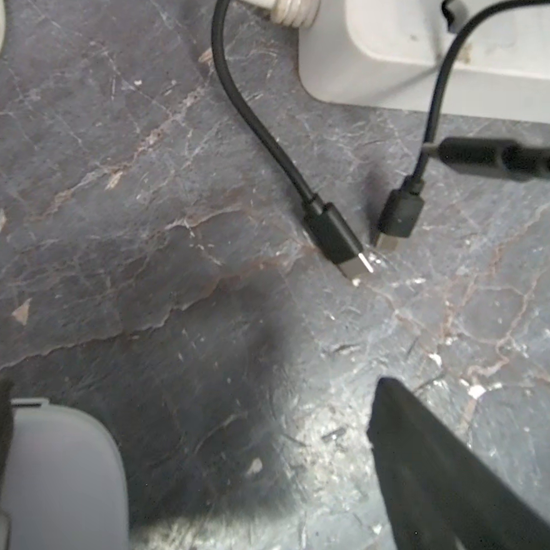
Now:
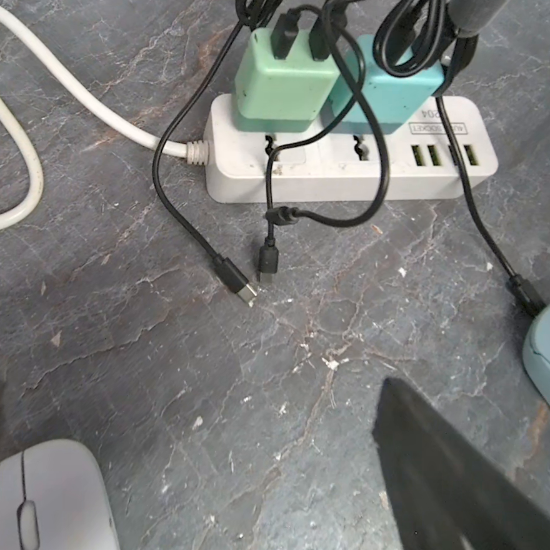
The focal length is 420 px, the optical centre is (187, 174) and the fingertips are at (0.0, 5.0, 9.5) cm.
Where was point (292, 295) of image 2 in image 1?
[423, 274]
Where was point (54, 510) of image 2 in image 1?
out of view
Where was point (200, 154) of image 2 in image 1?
[302, 6]
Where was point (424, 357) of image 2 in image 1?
out of view
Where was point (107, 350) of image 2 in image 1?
[109, 339]
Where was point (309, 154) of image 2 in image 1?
[522, 30]
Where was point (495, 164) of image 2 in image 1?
out of view
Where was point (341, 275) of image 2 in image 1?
[506, 247]
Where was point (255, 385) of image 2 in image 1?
[352, 415]
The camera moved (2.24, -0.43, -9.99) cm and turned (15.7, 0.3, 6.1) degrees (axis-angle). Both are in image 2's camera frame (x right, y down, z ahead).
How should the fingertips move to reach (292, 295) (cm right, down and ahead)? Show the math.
In image 1: (423, 274)
Lens distortion: small
Without the rotation = (423, 274) rotated by (-15.7, -0.3, -6.1) degrees = (461, 377)
Parallax in x = 461 − 292 = 169 px
Pixels from centre = 461 − 187 = 274 px
Depth = (focal length × move right − pixels from centre × move ahead) / parallax = (420 × 2.24 − 274 × (-9.99)) / 169 = (940.8 − (-2737.26)) / 169 = 3678.06 / 169 = 21.8 cm
Right of the camera ≈ 5.4 cm
Down from the camera ≈ 5.9 cm
Offset = (right, down, depth) − fingertips = (5.4, 5.9, 21.8) − (0.0, 5.0, 9.5) = (5.4, 0.9, 12.3) cm
Between the fingers? no
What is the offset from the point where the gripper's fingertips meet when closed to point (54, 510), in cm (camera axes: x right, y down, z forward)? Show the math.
In image 1: out of view, so can't triangulate
Depth by eye ≈ 15.7 cm
Right of the camera ≈ -5.0 cm
Down from the camera ≈ 11.8 cm
Offset = (right, down, depth) − fingertips = (-5.0, 11.8, 15.7) − (0.0, 5.0, 9.5) = (-5.0, 6.8, 6.2) cm
Between the fingers? no
